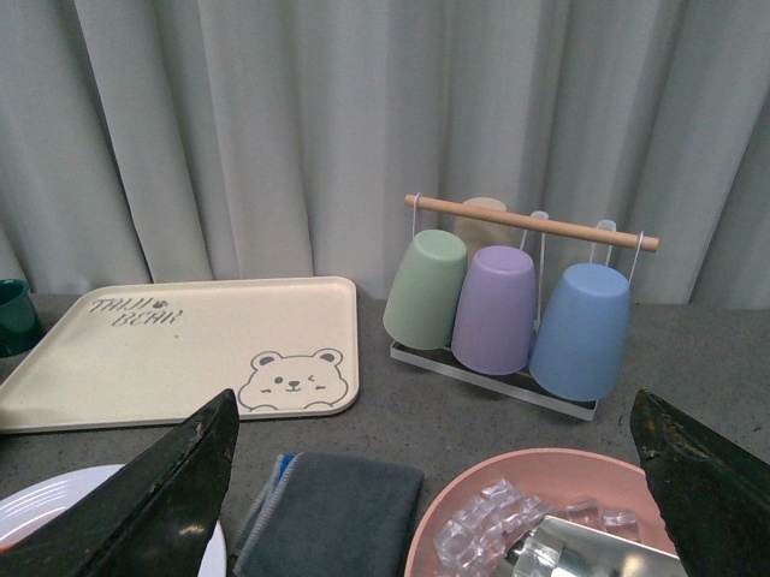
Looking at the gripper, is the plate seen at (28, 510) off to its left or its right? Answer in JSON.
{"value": "left"}
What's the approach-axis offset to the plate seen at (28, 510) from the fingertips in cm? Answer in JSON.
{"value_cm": 15.7}
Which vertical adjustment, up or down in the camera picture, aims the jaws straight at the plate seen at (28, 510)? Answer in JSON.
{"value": "down"}
